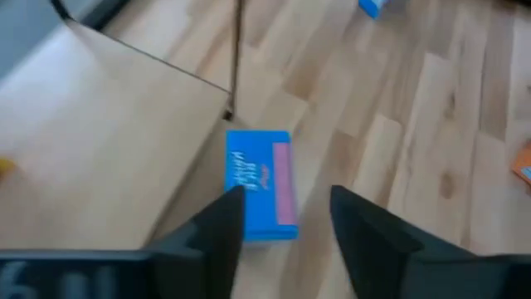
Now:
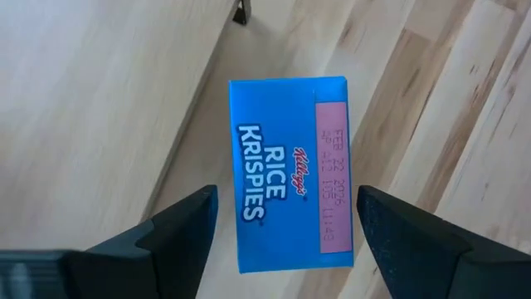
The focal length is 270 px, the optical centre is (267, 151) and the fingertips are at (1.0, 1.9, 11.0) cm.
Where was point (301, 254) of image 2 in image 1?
[266, 225]
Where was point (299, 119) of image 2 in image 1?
[264, 150]
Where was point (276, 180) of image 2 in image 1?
[251, 181]
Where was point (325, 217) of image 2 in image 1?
[281, 203]
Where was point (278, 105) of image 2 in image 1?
[253, 143]
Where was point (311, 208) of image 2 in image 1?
[272, 197]
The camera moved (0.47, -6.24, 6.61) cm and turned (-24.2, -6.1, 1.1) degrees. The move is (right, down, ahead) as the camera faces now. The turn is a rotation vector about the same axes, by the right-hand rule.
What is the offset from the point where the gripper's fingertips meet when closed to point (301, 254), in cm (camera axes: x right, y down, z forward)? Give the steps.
Match in image 1: (266, 225)
Lens distortion: small
With the camera's turn undone = (266, 225) rotated by (24.2, 6.1, -1.1) degrees = (295, 109)
Disparity in y = 109 − 254 = -145 px
Pixels from centre = 109 − 151 = -42 px
Depth = (focal length × move down − pixels from centre × move ahead) ÷ disparity = (270 × (-6.24) − (-42) × 6.61) ÷ (-145) = (-1684.8 − (-277.62)) ÷ (-145) = -1407.18 ÷ (-145) = 9.7 cm
Right of the camera = (x − centre x) × depth ÷ focal length = (301 − 267) × 9.7 ÷ 270 = 1.2 cm
Down from the camera = (y − centre y) × depth ÷ focal length = (254 − 151) × 9.7 ÷ 270 = 3.7 cm
From the fingertips = (right, down, depth) − fingertips = (1.2, 3.7, 9.7) − (1.0, 1.9, 11.0) = (0.2, 1.8, -1.3) cm
Is that point where the fingertips would close? maybe
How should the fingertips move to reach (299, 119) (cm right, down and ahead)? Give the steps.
Match in image 1: (264, 150)
Lens distortion: small
With the camera's turn undone = (264, 150) rotated by (24.2, 6.1, -1.1) degrees = (293, 28)
Disparity in y = 28 − 119 = -91 px
Pixels from centre = 28 − 151 = -123 px
Depth = (focal length × move down − pixels from centre × move ahead) ÷ disparity = (270 × (-6.24) − (-123) × 6.61) ÷ (-91) = (-1684.8 − (-813.03)) ÷ (-91) = -871.77 ÷ (-91) = 9.6 cm
Right of the camera = (x − centre x) × depth ÷ focal length = (299 − 267) × 9.6 ÷ 270 = 1.1 cm
Down from the camera = (y − centre y) × depth ÷ focal length = (119 − 151) × 9.6 ÷ 270 = -1.1 cm
From the fingertips = (right, down, depth) − fingertips = (1.1, -1.1, 9.6) − (1.0, 1.9, 11.0) = (0.1, -3.0, -1.4) cm
Is that point where the fingertips would close? no
